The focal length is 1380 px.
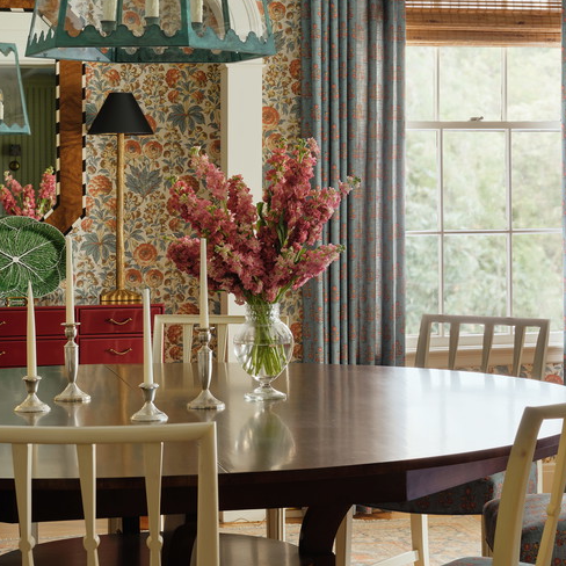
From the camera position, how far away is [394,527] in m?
5.55

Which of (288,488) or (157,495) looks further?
(288,488)

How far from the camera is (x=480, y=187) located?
614cm

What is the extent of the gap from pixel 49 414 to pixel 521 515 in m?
1.21

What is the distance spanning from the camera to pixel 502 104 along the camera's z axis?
6.13m

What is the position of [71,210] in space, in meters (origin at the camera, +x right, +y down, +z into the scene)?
(-0.89, -0.30, 5.87)

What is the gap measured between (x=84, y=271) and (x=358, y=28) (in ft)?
5.04

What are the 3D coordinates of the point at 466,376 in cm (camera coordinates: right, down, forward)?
(52, 26, 387)

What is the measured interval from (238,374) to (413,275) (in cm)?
220

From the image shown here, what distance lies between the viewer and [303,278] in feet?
11.1

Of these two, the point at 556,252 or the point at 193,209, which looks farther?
the point at 556,252

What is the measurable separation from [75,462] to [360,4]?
11.3ft

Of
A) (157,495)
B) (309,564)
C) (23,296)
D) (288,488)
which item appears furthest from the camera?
(23,296)

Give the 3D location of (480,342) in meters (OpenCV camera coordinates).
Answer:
(0.88, 0.27, 6.16)

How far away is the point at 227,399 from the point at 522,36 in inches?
122

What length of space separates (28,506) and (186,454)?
53 cm

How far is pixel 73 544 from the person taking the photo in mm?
3445

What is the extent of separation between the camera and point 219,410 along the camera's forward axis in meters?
3.24

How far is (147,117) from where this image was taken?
231 inches

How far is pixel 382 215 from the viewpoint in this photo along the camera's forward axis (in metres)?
5.74

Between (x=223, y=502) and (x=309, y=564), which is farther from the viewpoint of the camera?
(x=309, y=564)

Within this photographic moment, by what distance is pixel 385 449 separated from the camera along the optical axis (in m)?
2.72

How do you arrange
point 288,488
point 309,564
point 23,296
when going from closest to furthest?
1. point 288,488
2. point 309,564
3. point 23,296
